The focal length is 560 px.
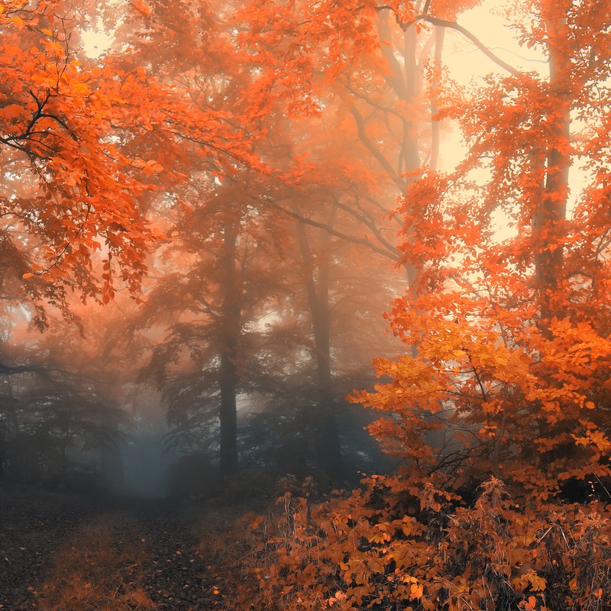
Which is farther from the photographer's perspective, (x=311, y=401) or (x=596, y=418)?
(x=311, y=401)

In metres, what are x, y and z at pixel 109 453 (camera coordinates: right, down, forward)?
(-9.37, 7.07, 26.77)

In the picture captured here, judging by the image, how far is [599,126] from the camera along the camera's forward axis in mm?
8000

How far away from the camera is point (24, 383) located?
80.5 feet

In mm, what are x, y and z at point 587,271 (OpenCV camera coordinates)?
(3904, -470, 7742)

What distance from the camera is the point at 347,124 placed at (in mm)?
15758

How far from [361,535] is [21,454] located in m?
16.7

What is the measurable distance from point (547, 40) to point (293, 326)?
11069 millimetres

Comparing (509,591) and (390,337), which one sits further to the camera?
(390,337)

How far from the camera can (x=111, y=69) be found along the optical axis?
6070 mm

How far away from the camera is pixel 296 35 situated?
9414mm

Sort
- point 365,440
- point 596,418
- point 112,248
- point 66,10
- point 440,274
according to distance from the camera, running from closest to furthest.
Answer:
point 112,248 → point 596,418 → point 440,274 → point 66,10 → point 365,440

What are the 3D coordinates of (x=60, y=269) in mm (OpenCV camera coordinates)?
(-1953, -289, 4465)

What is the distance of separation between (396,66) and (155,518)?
12.5 meters

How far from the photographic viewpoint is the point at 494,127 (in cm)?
803

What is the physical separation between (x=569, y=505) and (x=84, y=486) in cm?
1628

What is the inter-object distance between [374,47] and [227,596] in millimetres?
7906

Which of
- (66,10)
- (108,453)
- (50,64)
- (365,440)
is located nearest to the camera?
(50,64)

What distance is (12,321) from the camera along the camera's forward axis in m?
27.3

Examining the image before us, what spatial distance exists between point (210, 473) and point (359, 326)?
765 cm

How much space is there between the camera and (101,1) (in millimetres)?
16781

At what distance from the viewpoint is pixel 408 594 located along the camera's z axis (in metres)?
4.76

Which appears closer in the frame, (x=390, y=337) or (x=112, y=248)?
(x=112, y=248)
